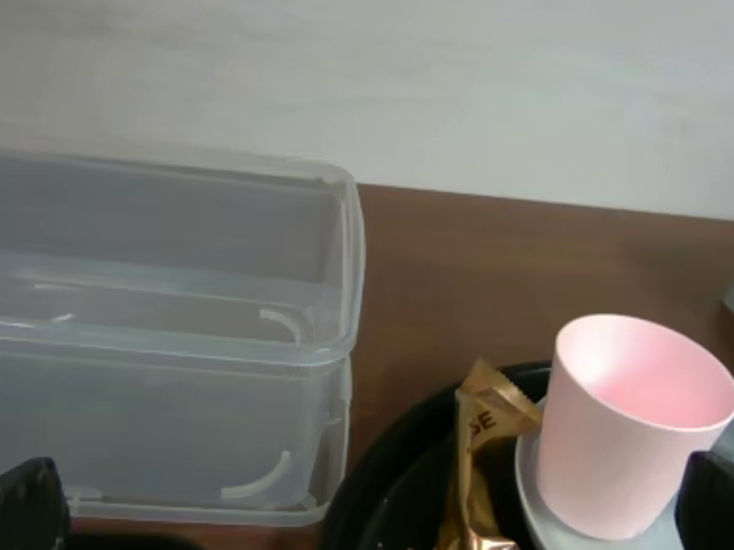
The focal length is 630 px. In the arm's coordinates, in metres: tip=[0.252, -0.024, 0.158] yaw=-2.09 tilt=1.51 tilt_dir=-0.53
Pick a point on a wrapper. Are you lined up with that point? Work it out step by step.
Wrapper: pixel (477, 496)
Spot straight below the gripper: below the image
Error right in the image: about 0.067 m
Error up in the image: about 0.125 m
Image right, in the arm's axes = (cos(yaw), sin(yaw)) = (cos(-2.09), sin(-2.09)) = (-0.496, -0.868)
Image up, in the arm's axes = (-sin(yaw), cos(yaw)) = (0.868, -0.496)
Move = error right * image right + error up * image up = 0.067 * (-0.496, -0.868) + 0.125 * (0.868, -0.496) = (0.075, -0.120) m
Goal = tip + move = (0.252, -0.024) + (0.075, -0.120) = (0.327, -0.144) m
Distance to move = sqrt(0.075^2 + (-0.120)^2) = 0.142 m
Lined up (within 0.02 m)? 0.142 >= 0.02, so no
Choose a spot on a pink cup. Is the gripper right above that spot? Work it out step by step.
Pink cup: pixel (638, 423)
Spot straight below the gripper: below the image
Error right in the image: about 0.117 m
Error up in the image: about 0.119 m
Image right, in the arm's axes = (cos(yaw), sin(yaw)) = (cos(-2.09), sin(-2.09)) = (-0.496, -0.868)
Image up, in the arm's axes = (-sin(yaw), cos(yaw)) = (0.868, -0.496)
Move = error right * image right + error up * image up = 0.117 * (-0.496, -0.868) + 0.119 * (0.868, -0.496) = (0.045, -0.161) m
Goal = tip + move = (0.252, -0.024) + (0.045, -0.161) = (0.297, -0.185) m
Distance to move = sqrt(0.045^2 + (-0.161)^2) = 0.167 m
Lined up (within 0.02 m)? 0.167 >= 0.02, so no
